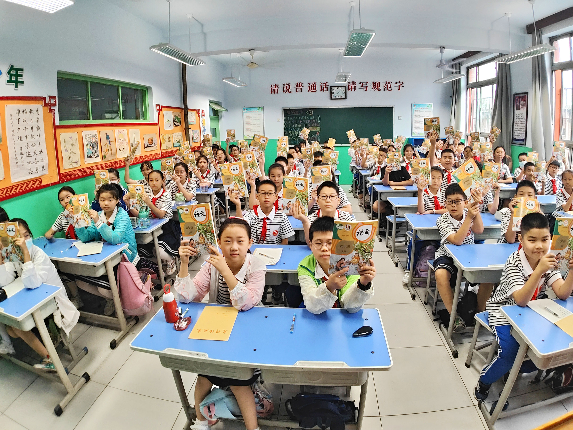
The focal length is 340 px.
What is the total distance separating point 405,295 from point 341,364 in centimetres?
215

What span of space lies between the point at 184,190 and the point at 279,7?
3.10 metres

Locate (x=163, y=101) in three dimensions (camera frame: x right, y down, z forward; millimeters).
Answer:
(-2256, -2088, 6348)

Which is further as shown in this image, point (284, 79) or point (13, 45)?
point (284, 79)

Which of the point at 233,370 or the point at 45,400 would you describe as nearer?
the point at 233,370

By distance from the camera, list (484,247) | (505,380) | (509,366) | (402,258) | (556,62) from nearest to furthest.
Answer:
(509,366)
(505,380)
(484,247)
(402,258)
(556,62)

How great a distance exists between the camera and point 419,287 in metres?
3.42

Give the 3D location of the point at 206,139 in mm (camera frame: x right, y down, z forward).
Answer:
(-1607, -1541, 6953)

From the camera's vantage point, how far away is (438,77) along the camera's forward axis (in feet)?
31.1

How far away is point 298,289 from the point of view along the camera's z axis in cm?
250

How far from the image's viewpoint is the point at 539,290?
6.51 ft

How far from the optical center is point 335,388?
2.17 m

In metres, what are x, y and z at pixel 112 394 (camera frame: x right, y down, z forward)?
(-1.14, 1.18, 2.28)

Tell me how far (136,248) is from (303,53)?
22.7 ft

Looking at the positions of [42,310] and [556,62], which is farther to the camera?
[556,62]

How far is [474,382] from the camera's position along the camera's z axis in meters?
2.17

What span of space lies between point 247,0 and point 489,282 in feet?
15.4

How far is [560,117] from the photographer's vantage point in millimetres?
6089

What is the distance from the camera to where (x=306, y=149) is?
574cm

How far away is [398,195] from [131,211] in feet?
11.1

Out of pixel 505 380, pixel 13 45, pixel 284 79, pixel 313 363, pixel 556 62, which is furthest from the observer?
pixel 284 79

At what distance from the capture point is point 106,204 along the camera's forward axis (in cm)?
305

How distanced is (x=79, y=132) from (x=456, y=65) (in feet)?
31.1
